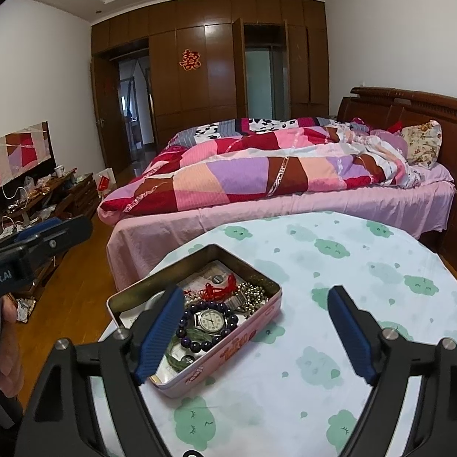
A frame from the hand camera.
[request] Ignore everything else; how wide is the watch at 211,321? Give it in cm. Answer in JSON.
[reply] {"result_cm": 3.5}
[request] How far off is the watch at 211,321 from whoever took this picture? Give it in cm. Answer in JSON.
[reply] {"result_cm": 26.8}
